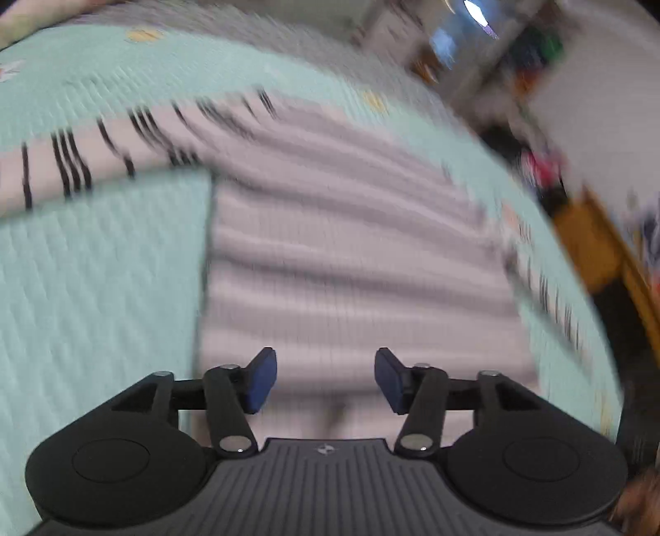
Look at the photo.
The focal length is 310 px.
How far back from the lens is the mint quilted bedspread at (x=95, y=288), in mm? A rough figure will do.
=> 160mm
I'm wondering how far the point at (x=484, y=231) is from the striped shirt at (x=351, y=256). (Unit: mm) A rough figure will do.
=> 291mm
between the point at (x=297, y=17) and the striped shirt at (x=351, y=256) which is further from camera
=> the point at (x=297, y=17)
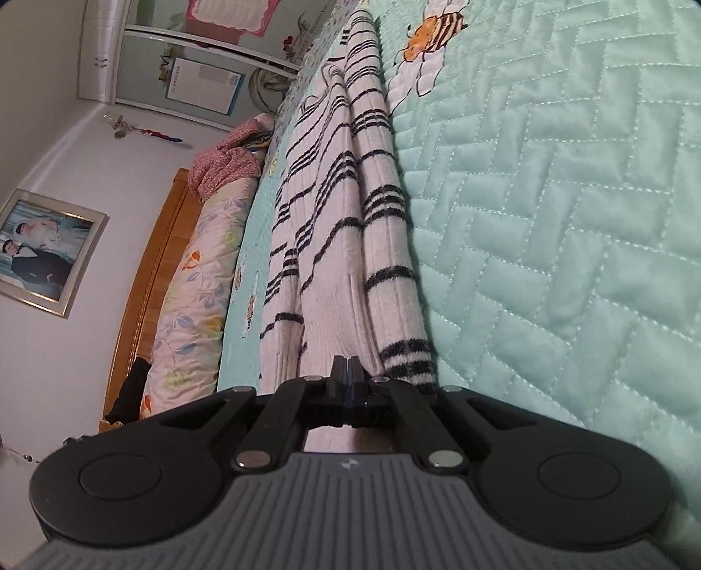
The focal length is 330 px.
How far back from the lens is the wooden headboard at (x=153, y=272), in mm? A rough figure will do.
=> 1504mm
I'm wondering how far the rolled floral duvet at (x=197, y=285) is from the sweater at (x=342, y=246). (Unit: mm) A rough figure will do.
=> 1009mm
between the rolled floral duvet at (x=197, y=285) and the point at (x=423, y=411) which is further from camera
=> the rolled floral duvet at (x=197, y=285)
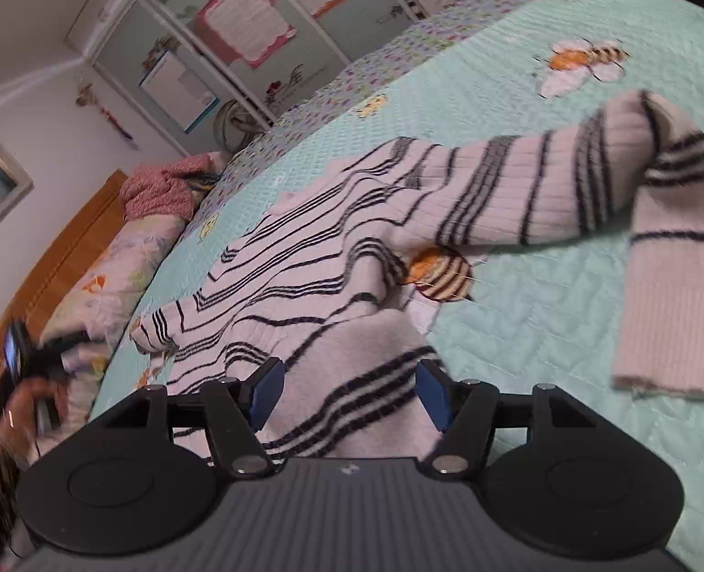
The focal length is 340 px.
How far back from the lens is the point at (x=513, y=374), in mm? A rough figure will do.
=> 154mm
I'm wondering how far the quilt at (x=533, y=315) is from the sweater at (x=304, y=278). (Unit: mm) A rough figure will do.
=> 209mm
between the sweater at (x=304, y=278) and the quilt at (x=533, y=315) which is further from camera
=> the sweater
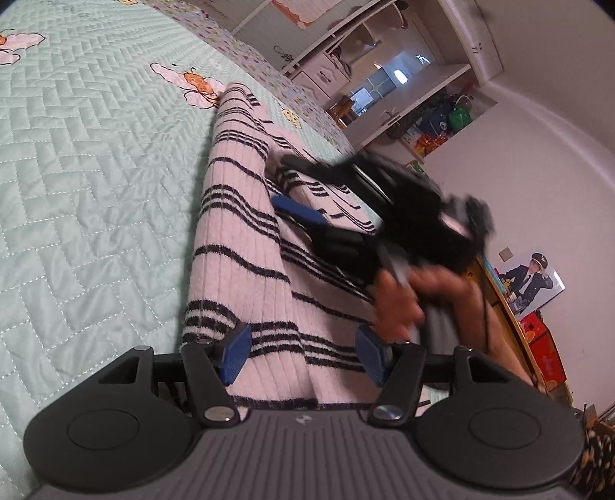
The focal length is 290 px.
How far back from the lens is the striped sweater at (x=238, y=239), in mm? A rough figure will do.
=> 173mm
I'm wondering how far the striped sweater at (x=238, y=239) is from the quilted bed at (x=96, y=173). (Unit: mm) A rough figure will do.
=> 102mm
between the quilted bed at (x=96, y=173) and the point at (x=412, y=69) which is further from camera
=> the point at (x=412, y=69)
